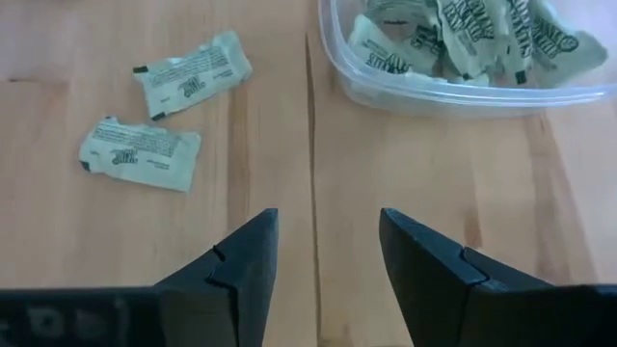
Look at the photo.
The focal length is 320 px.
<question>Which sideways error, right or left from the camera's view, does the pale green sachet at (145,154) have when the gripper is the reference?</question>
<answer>left</answer>
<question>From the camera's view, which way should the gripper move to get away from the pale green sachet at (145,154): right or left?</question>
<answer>right</answer>
